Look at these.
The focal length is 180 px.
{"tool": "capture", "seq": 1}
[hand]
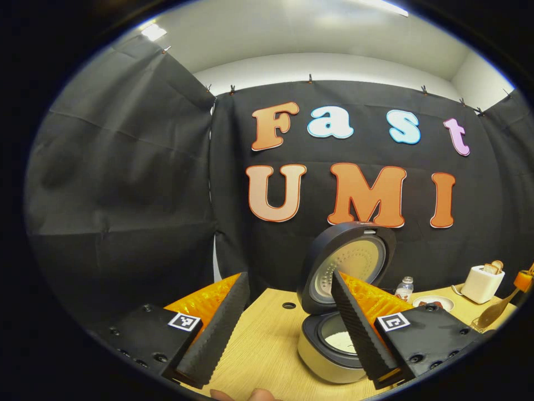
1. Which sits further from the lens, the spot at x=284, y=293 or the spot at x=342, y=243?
The spot at x=284, y=293.
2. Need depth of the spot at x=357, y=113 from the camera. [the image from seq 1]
70.2 cm.
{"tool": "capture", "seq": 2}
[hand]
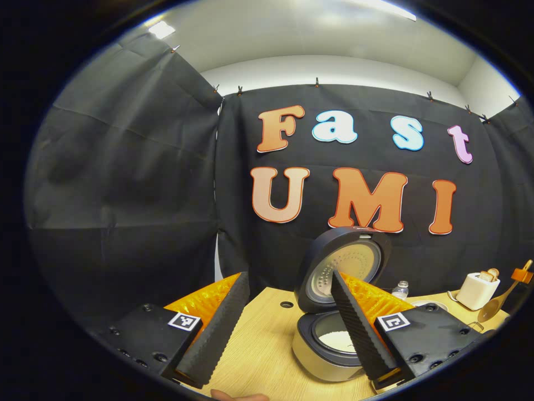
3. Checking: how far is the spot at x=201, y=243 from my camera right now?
85.4 cm.
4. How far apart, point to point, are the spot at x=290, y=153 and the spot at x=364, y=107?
50.9 cm.
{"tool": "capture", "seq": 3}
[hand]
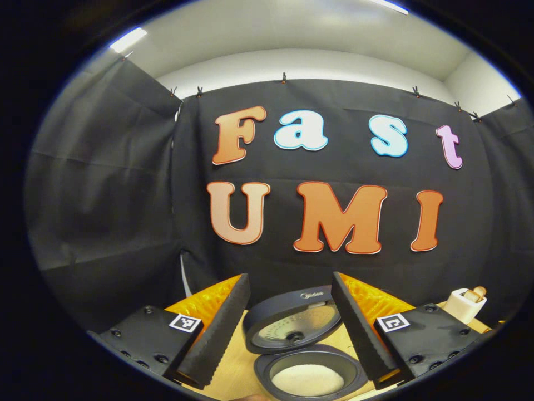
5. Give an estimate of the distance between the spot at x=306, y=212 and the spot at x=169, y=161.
75.3 cm.
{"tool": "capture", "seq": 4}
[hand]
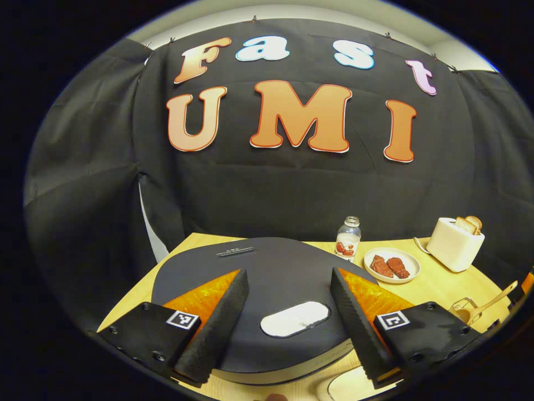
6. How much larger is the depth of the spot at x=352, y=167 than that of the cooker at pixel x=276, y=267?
38.6 cm.
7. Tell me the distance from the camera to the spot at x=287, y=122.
54.7 cm.
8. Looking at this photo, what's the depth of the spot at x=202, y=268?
18.1 cm.
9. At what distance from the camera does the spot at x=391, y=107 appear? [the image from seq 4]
46.1 cm.
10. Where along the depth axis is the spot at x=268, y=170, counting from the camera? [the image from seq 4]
62.2 cm.
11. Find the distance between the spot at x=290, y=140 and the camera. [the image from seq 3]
69.0 cm.
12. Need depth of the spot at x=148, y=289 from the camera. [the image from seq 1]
49.9 cm.
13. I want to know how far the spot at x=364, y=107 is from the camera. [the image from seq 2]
71.2 cm.
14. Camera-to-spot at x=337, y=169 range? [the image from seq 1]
71.6 cm.
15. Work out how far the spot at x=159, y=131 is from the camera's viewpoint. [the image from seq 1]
61.8 cm.
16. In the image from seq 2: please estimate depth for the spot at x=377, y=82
71.0 cm.
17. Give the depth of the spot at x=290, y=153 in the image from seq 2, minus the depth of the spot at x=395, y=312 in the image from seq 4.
78.4 cm.
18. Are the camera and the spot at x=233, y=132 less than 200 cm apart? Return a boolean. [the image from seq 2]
True
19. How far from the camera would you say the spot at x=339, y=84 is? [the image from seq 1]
74.6 cm.
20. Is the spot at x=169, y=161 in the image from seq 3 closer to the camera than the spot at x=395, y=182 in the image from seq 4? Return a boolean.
False
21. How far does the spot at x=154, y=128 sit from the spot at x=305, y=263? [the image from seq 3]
101.1 cm.
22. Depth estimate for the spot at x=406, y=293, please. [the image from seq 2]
38.0 cm.
